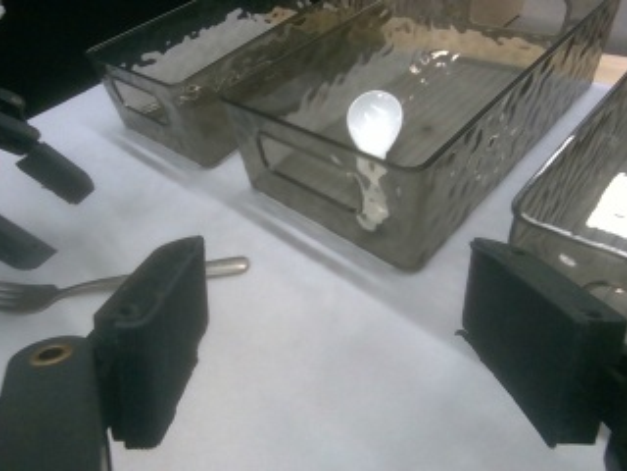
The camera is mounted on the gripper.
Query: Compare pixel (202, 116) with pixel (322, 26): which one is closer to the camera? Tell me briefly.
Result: Comparing pixel (202, 116) and pixel (322, 26), the smaller distance from the camera belongs to pixel (202, 116).
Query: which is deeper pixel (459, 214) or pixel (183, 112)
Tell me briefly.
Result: Between pixel (183, 112) and pixel (459, 214), the one that lies farther from the camera is pixel (183, 112).
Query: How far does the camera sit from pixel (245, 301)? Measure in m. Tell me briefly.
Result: The distance from the camera to pixel (245, 301) is 0.253 m.
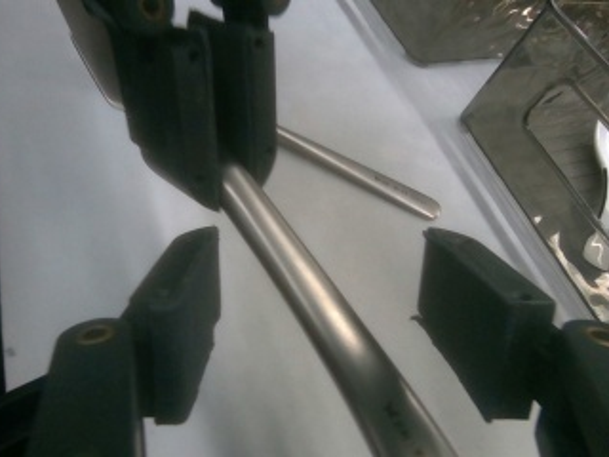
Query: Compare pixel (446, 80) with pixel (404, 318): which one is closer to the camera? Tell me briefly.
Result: Comparing pixel (446, 80) and pixel (404, 318), the smaller distance from the camera belongs to pixel (404, 318).
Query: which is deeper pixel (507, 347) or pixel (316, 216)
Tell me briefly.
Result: Between pixel (316, 216) and pixel (507, 347), the one that lies farther from the camera is pixel (316, 216).
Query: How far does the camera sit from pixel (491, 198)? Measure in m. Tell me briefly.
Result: The distance from the camera to pixel (491, 198) is 0.233 m.
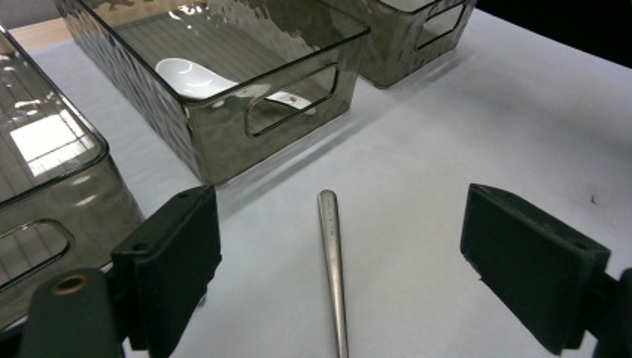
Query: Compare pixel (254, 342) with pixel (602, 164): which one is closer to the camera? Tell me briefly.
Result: Comparing pixel (254, 342) and pixel (602, 164), the smaller distance from the camera belongs to pixel (254, 342).
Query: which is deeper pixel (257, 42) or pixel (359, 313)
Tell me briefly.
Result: Between pixel (359, 313) and pixel (257, 42), the one that lies farther from the camera is pixel (257, 42).
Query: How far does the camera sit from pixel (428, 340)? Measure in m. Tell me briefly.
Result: The distance from the camera to pixel (428, 340) is 0.179 m.
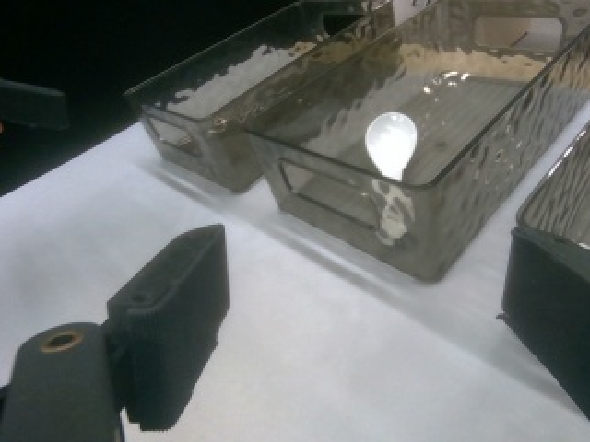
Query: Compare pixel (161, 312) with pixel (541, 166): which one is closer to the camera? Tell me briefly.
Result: Comparing pixel (161, 312) and pixel (541, 166), the smaller distance from the camera belongs to pixel (161, 312).
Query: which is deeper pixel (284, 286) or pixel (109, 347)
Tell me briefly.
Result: Between pixel (109, 347) and pixel (284, 286), the one that lies farther from the camera is pixel (284, 286).
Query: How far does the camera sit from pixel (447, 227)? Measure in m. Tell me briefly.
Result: The distance from the camera to pixel (447, 227) is 0.213 m.
